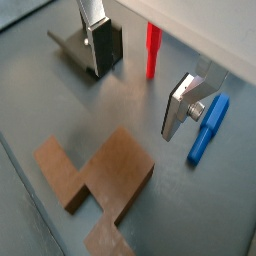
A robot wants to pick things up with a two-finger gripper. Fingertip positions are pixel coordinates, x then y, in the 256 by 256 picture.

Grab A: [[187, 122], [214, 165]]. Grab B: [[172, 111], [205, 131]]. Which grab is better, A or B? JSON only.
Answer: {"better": "A", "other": "finger_hits_object"}

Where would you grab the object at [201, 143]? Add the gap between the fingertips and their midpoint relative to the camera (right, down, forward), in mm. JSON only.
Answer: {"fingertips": [[192, 120], [221, 142]], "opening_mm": 45, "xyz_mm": [121, 3, 230]}

